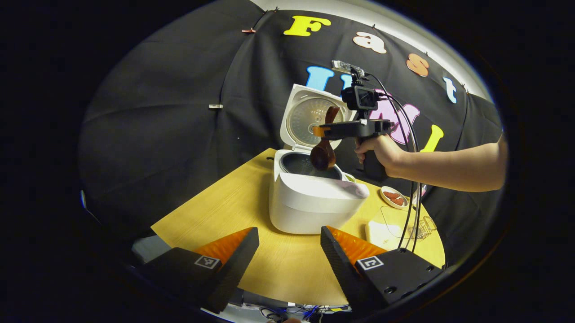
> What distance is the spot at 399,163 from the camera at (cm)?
19.7
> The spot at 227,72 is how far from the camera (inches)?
26.3
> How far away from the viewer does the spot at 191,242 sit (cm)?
23.4
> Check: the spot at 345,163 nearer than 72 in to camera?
yes
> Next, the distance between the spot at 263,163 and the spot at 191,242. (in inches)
20.6
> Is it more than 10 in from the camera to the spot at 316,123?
yes
